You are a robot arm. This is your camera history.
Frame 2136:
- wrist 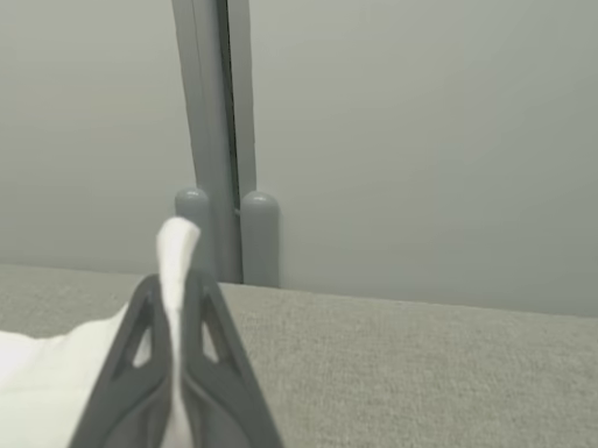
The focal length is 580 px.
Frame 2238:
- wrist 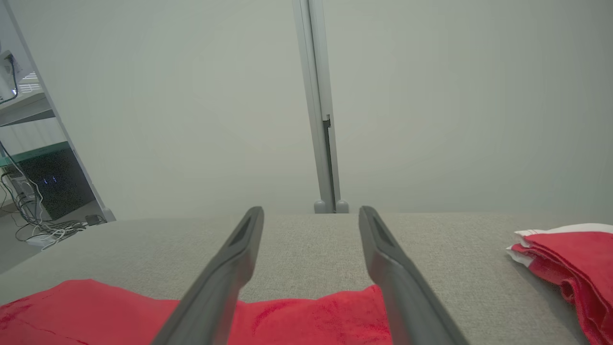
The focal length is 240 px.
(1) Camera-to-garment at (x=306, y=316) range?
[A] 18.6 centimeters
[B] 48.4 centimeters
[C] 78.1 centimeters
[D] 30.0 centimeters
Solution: A
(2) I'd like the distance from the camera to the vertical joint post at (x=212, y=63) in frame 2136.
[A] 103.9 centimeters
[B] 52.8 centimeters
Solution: B
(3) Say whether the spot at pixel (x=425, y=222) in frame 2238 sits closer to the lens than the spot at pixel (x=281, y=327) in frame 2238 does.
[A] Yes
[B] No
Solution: B
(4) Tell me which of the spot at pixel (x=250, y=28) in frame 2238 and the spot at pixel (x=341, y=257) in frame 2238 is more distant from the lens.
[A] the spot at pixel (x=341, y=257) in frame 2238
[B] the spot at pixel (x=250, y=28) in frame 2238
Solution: B
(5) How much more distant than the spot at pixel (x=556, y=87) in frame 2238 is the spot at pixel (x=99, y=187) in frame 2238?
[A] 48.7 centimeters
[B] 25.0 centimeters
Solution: A
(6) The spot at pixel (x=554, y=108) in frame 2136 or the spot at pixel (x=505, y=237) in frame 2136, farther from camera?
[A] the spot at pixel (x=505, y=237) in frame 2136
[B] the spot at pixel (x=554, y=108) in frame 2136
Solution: A
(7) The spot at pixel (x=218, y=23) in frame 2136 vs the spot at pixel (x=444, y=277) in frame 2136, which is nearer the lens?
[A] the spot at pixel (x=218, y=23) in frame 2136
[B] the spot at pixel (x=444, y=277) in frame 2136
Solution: A
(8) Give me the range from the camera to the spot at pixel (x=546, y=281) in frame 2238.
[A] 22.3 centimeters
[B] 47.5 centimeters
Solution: A
